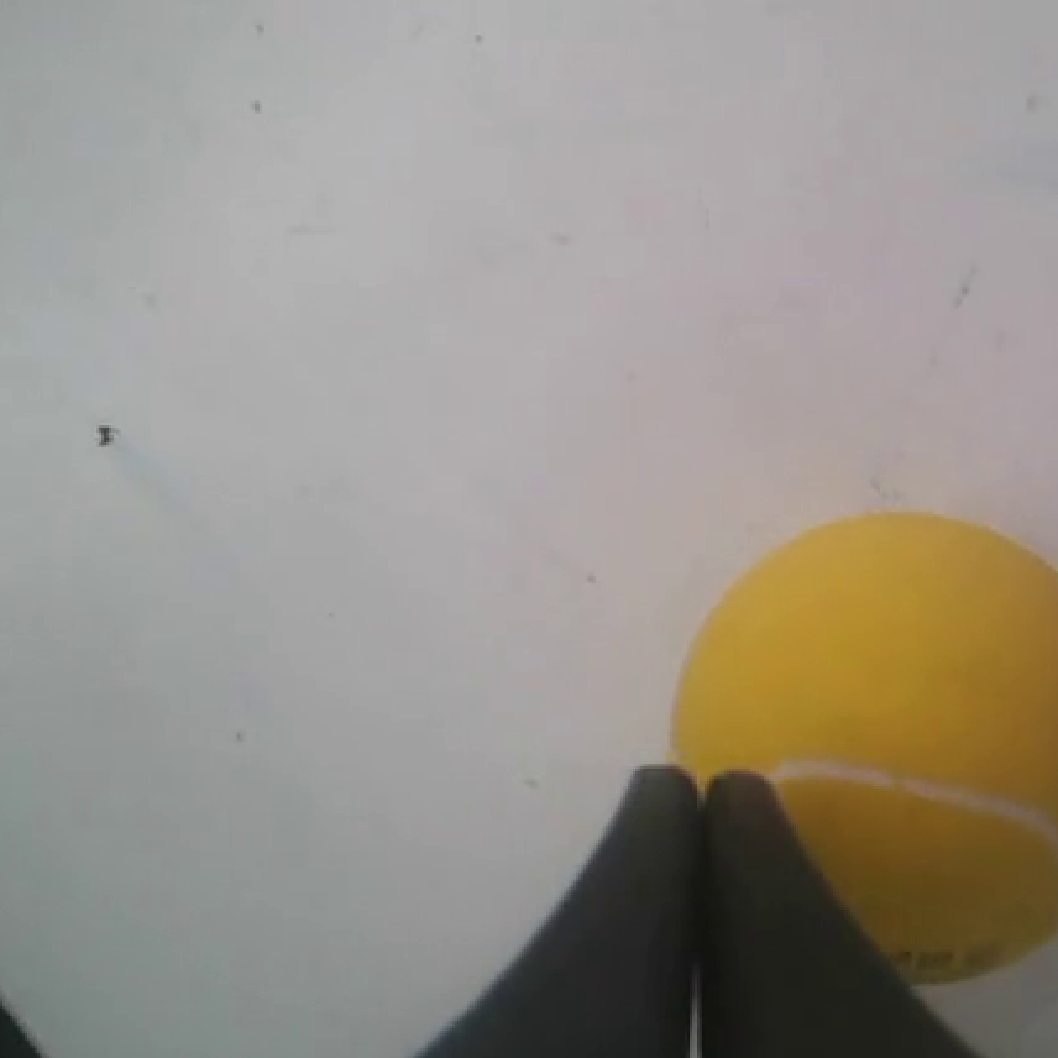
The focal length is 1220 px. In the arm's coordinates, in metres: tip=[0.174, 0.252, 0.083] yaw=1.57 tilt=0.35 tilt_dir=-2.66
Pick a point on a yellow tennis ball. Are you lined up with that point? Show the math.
Yellow tennis ball: pixel (908, 735)
Going straight down, the gripper lands at: (763, 727)
Gap right in the image ≈ 0.021 m
Gap up in the image ≈ 0.012 m
Image right, in the arm's axes = (cos(yaw), sin(yaw)) = (cos(1.57), sin(1.57)) = (0.001, 1.000)
Image up, in the arm's axes = (-sin(yaw), cos(yaw)) = (-1.000, 0.001)
Move = gap right × image right + gap up × image up = 0.021 × (0.001, 1.000) + 0.012 × (-1.000, 0.001) = (-0.012, 0.021) m
New position = tip + move = (0.174, 0.252) + (-0.012, 0.021) = (0.162, 0.273) m
Length of the move = √((-0.012)² + 0.021²) = 0.024 m
Lined up (within 0.02 m)? 0.024 ≥ 0.02, so no
